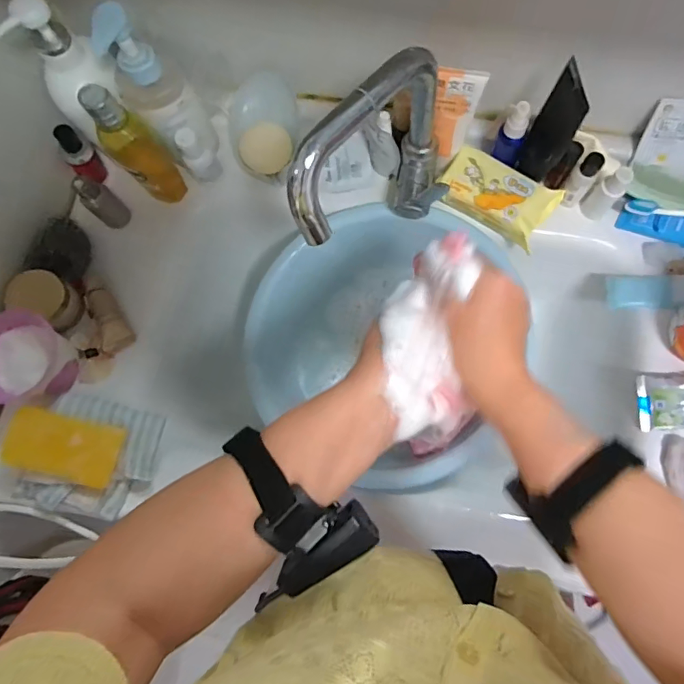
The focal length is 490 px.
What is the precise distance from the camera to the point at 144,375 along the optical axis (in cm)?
56.0

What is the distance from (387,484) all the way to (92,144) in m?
0.489

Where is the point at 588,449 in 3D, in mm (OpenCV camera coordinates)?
(151, 65, 287)

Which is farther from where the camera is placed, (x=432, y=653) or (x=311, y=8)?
(x=311, y=8)

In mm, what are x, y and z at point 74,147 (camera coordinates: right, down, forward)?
(-285, -210, 539)

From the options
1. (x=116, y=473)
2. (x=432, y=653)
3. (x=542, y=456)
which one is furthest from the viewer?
(x=116, y=473)

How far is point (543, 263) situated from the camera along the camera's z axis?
1.874 feet

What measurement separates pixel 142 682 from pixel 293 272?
40.7 centimetres

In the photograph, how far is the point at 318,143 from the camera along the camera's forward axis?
355 mm

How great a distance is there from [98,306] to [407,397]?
1.323 ft

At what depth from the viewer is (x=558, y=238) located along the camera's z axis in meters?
0.553

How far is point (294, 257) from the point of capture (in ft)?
1.909

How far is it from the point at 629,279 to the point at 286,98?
44.6 cm

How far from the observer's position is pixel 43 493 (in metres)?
0.508

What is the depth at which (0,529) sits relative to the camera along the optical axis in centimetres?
54.2

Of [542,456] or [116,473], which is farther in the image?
[116,473]

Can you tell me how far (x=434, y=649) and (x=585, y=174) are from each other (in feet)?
1.497

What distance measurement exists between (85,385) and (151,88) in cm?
32.1

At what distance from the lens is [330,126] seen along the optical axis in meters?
0.353

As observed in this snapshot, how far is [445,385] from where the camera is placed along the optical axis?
0.355m

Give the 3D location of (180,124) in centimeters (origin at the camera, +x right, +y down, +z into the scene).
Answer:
(-16.9, -23.1, 52.1)

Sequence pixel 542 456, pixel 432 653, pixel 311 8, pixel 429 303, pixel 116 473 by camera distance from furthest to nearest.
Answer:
pixel 311 8, pixel 116 473, pixel 429 303, pixel 542 456, pixel 432 653

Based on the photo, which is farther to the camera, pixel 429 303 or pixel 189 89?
pixel 189 89
